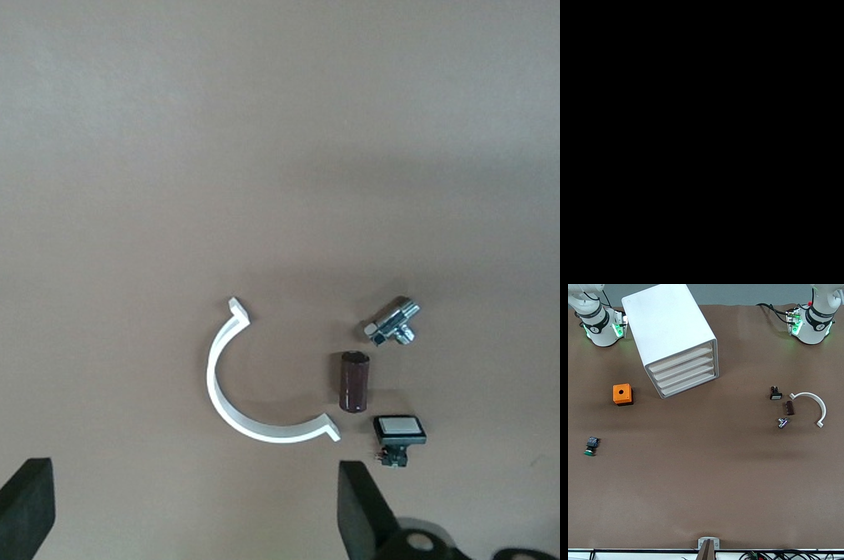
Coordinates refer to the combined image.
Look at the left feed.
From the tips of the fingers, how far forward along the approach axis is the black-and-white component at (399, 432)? Roughly 35.7 centimeters.
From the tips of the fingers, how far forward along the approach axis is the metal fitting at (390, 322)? Roughly 33.3 centimeters.
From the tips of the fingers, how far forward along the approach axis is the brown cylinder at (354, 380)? Roughly 34.5 centimeters.
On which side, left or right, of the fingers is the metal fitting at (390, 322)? Right.
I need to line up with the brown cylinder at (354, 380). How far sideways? Right 14.6 centimeters.
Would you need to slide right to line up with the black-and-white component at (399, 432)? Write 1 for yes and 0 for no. 1
